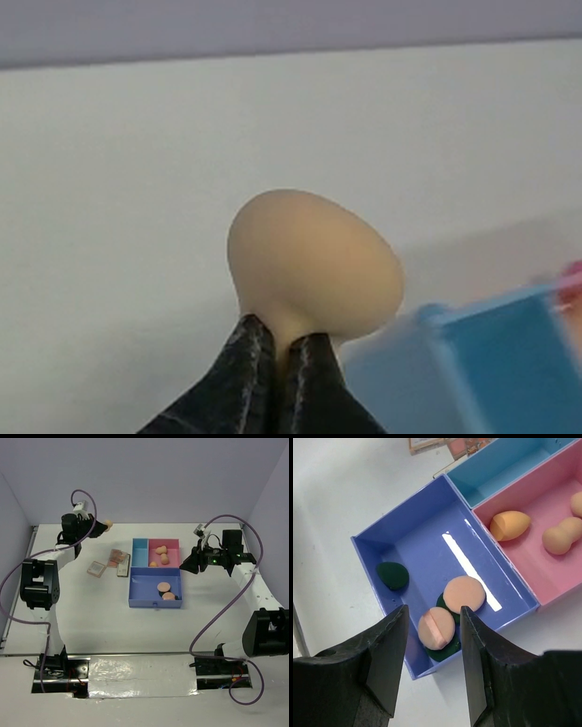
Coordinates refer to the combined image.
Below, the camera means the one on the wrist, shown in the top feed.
Prompt: Checking: how far is the egg sponge at pixel (312,255) from my camera right now?
Response: 134mm.

Prompt: Estimate the egg sponge at pixel (312,255)'s real width, not how big it looks in the image.
Response: 30mm.

